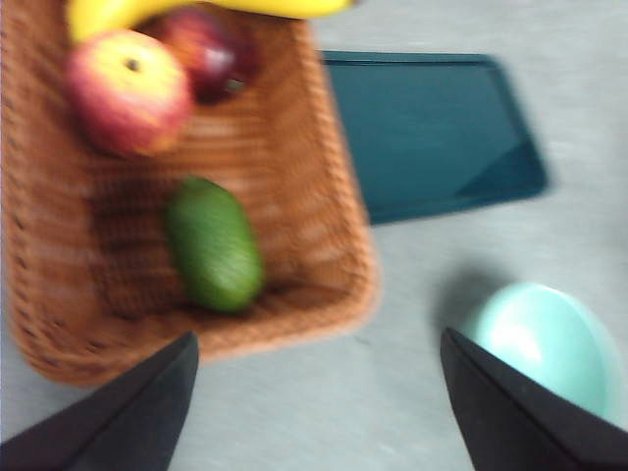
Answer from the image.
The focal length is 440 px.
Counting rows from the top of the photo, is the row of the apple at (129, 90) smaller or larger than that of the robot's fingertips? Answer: The row number is smaller for the apple at (129, 90).
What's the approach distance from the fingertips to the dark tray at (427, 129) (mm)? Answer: Still 324 mm.
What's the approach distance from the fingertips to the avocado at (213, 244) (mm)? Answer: Still 132 mm.
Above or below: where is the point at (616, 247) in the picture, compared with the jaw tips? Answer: In the picture, the point at (616, 247) is above the jaw tips.
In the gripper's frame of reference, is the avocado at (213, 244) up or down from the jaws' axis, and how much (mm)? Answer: You'd move 23 mm down.
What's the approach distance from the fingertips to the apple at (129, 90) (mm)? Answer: Still 155 mm.
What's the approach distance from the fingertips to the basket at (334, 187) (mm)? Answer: Still 186 mm.
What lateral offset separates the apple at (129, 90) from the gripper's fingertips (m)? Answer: Approximately 0.11 m to the left.
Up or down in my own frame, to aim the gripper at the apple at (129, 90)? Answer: Go up.
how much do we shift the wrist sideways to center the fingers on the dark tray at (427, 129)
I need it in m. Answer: 0.10 m to the right or so.
